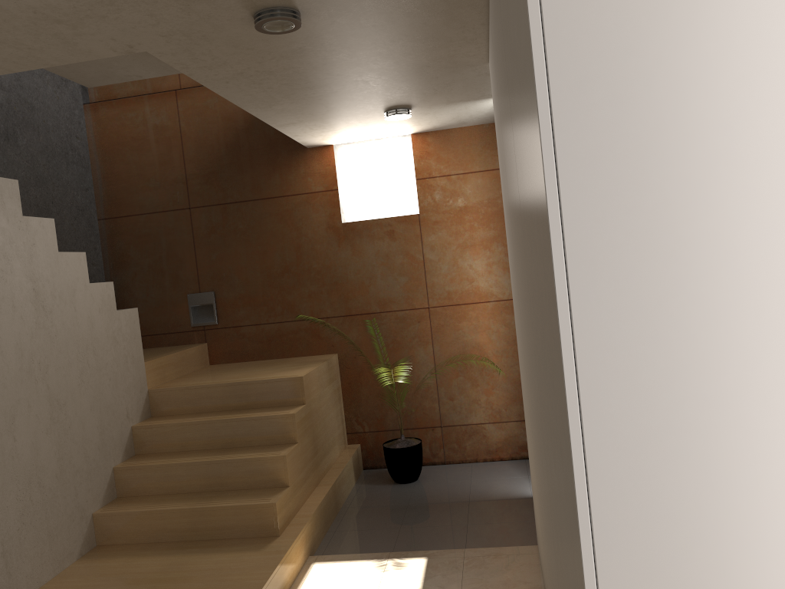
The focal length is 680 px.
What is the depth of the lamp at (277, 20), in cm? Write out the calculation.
Edges: (253, 22), (301, 17)
Actual size ≈ 17.6 cm
Apparent size = sqrt((301 - 253)^2 + (22 - 17)^2) = 48 px
Depth = focal length * actual size / apparent size = 680 * 17.6 / 48 = 249.3 cm
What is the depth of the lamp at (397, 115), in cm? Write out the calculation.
Edges: (384, 115), (411, 113)
Actual size ≈ 17.8 cm
Apparent size = sqrt((411 - 384)^2 + (115 - 113)^2) = 27 px
Depth = focal length * actual size / apparent size = 680 * 17.8 / 27 = 448.3 cm
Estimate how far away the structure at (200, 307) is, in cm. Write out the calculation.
Edges: (200, 292), (204, 325)
Actual size ≈ 26.4 cm
Apparent size = sqrt((204 - 200)^2 + (325 - 292)^2) = 33 px
Depth = focal length * actual size / apparent size = 680 * 26.4 / 33 = 544.0 cm
